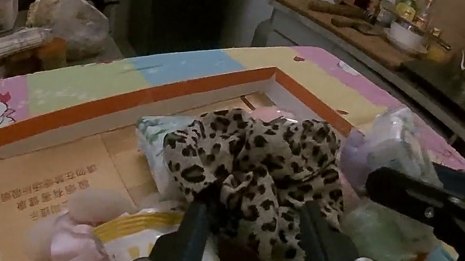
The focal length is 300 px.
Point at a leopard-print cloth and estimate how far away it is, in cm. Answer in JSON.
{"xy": [273, 166], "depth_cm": 14.1}
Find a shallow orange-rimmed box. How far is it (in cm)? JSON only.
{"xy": [263, 85], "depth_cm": 31.1}
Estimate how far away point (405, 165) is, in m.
0.134
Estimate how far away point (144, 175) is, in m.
0.194
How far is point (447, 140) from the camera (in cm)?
72.0
